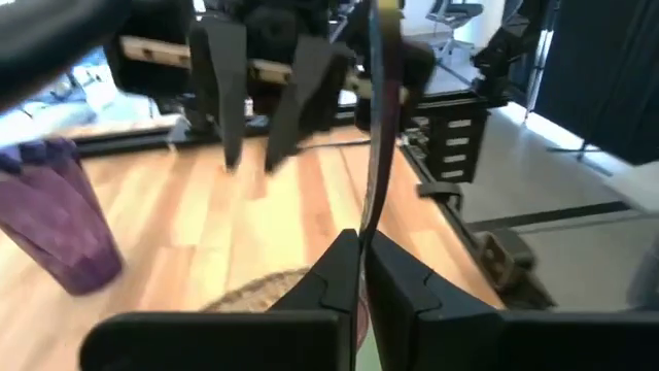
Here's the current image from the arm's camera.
Q: closer to camera: the spot at pixel [570, 220] or the spot at pixel [231, 192]? Tell me briefly.
A: The spot at pixel [231, 192], by the look of it.
Q: Tell me the distance from the viewpoint to the spot at pixel [255, 121]. (Unit: m) Tell me briefly.
A: That's 0.69 m.
Q: How far is the spot at pixel [632, 20] from where the picture was taken? (Unit: m) Tell me briefly.
A: Somewhere near 1.79 m.
Q: How far from the camera would you say the spot at pixel [298, 179] is? (Unit: m) Tell me briefly.
A: 0.54 m or so.
